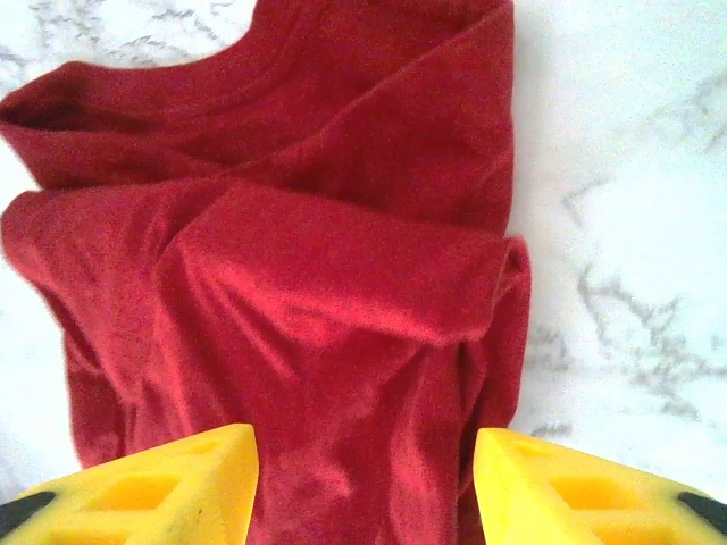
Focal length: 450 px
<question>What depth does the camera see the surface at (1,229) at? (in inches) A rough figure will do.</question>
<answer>8 in.</answer>
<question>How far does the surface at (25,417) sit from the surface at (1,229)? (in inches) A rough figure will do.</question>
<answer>8 in.</answer>
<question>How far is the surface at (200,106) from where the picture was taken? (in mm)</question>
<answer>197 mm.</answer>
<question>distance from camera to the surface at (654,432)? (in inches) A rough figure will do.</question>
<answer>6 in.</answer>
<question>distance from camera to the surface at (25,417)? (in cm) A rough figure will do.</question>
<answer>33 cm.</answer>
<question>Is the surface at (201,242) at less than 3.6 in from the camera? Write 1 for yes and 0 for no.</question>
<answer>0</answer>
